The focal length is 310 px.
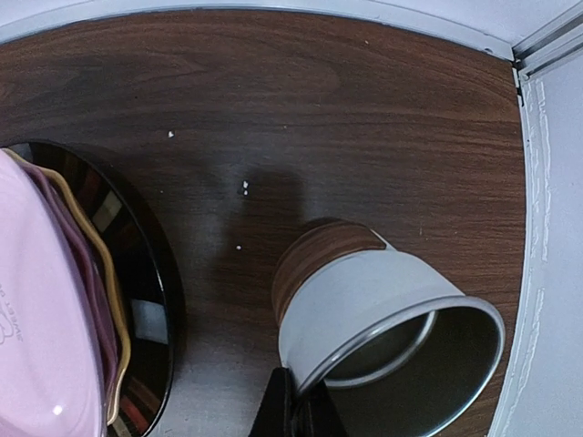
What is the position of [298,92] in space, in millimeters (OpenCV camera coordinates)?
(2, -79, 186)

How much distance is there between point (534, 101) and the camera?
9.17 inches

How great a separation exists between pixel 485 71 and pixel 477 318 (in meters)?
0.211

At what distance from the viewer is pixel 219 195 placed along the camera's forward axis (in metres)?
0.180

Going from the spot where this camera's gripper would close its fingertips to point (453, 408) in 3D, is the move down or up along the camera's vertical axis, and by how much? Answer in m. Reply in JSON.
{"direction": "down", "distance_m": 0.019}

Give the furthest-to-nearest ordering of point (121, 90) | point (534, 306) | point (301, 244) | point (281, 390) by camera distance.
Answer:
point (534, 306), point (121, 90), point (301, 244), point (281, 390)

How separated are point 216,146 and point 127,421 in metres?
0.187

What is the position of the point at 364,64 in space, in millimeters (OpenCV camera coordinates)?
(47, -105, 191)

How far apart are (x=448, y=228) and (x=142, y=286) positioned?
195mm

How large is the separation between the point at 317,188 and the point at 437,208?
0.275 feet

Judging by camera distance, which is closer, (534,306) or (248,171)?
(248,171)

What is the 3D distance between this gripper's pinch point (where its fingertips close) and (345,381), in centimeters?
3.4

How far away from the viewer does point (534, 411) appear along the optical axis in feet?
0.682

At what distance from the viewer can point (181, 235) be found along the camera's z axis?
0.177 meters

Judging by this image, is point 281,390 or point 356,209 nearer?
point 281,390

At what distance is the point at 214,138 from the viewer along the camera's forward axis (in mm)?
180

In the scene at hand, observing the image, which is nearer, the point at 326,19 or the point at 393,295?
the point at 393,295

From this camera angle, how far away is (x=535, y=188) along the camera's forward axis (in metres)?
0.242

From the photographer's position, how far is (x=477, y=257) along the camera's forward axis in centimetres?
19.7

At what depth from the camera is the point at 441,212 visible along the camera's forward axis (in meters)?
0.194

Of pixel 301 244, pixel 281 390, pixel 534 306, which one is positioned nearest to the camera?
pixel 281 390

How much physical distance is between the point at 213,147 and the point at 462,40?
0.726ft

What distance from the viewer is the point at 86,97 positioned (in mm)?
171

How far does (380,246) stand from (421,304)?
0.138ft

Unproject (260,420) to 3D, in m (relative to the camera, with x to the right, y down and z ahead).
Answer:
(-0.009, 0.050, 0.064)

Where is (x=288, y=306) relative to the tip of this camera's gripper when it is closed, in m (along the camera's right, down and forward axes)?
(-0.004, -0.022, 0.015)

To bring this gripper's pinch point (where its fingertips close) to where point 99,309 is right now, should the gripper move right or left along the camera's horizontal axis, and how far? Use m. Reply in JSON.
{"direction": "left", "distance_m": 0.088}
